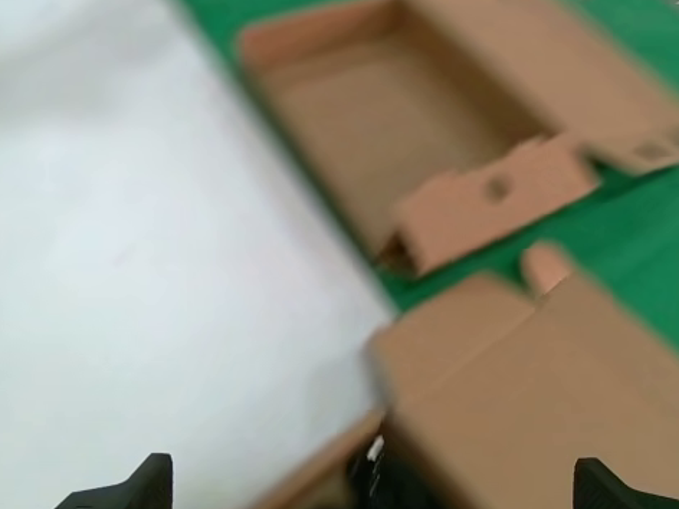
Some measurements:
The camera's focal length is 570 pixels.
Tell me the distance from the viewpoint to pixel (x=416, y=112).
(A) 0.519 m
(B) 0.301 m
A
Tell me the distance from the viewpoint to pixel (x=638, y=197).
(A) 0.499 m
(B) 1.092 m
A
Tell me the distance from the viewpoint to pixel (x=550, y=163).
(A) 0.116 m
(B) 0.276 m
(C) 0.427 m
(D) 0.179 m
C
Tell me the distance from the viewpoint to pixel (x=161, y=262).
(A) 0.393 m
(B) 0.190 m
A
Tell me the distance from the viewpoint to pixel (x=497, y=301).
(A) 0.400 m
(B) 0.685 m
A
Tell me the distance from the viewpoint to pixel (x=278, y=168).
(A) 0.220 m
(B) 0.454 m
B
